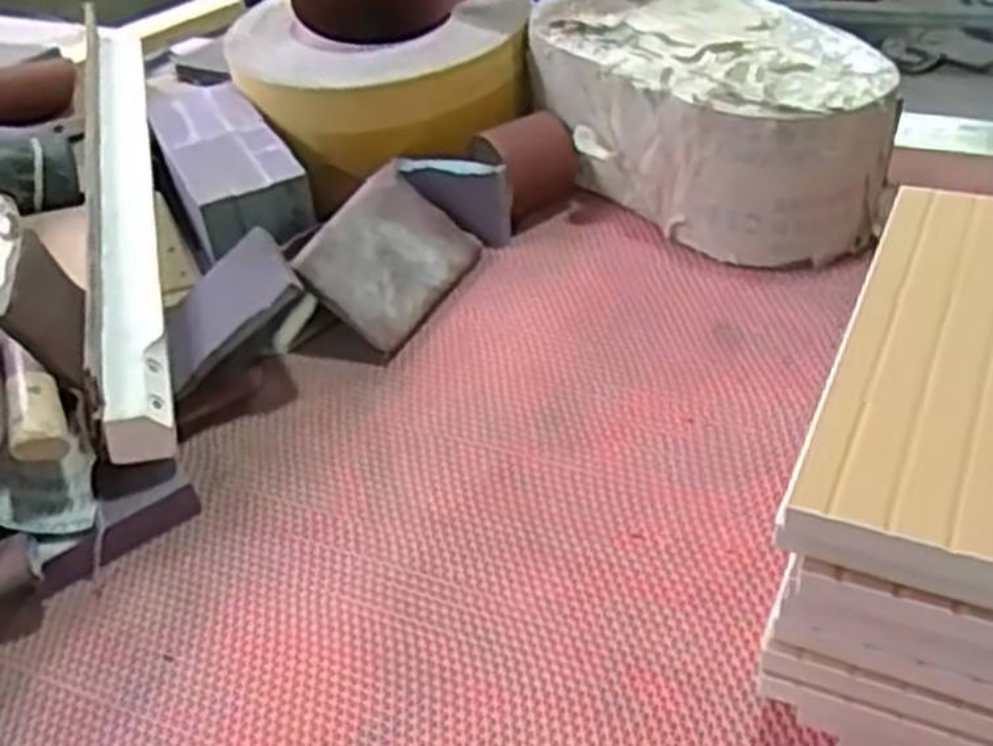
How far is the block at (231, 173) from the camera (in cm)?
77.0
